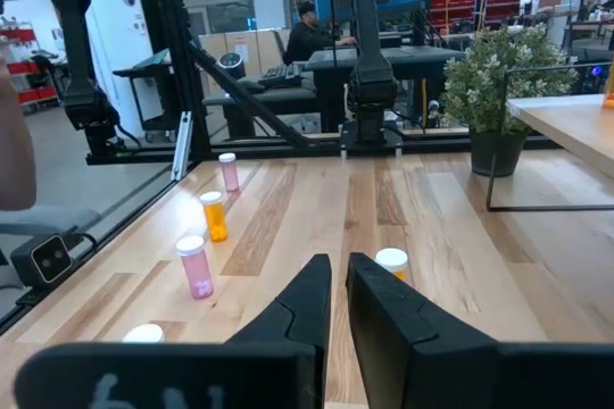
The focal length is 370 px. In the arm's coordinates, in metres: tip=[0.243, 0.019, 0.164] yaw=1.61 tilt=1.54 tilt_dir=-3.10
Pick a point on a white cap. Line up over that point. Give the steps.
White cap: pixel (144, 330)
Spot straight below the gripper: below the image
Gap right in the image ≈ -0.136 m
Gap up in the image ≈ 0.112 m
Image right, in the arm's axes = (cos(yaw), sin(yaw)) = (cos(1.61), sin(1.61)) = (-0.039, 0.999)
Image up, in the arm's axes = (-sin(yaw), cos(yaw)) = (-0.999, -0.039)
Move = gap right × image right + gap up × image up = -0.136 × (-0.039, 0.999) + 0.112 × (-0.999, -0.039) = (-0.107, -0.140) m
Goal = tip + move = (0.243, 0.019) + (-0.107, -0.140) = (0.136, -0.121) m
Distance to move = √((-0.107)² + (-0.140)²) = 0.176 m
Lined up before moving (within 0.02 m)? 0.176 ≥ 0.02, so no
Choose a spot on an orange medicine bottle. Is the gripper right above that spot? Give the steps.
Orange medicine bottle: pixel (210, 199)
Spot straight below the gripper: below the image
Gap right in the image ≈ -0.142 m
Gap up in the image ≈ 0.338 m
Image right, in the arm's axes = (cos(yaw), sin(yaw)) = (cos(1.61), sin(1.61)) = (-0.039, 0.999)
Image up, in the arm's axes = (-sin(yaw), cos(yaw)) = (-0.999, -0.039)
Move = gap right × image right + gap up × image up = -0.142 × (-0.039, 0.999) + 0.338 × (-0.999, -0.039) = (-0.332, -0.155) m
Goal = tip + move = (0.243, 0.019) + (-0.332, -0.155) = (-0.089, -0.136) m
Distance to move = √((-0.332)² + (-0.155)²) = 0.366 m
Lined up (within 0.02 m)? 0.366 ≥ 0.02, so no
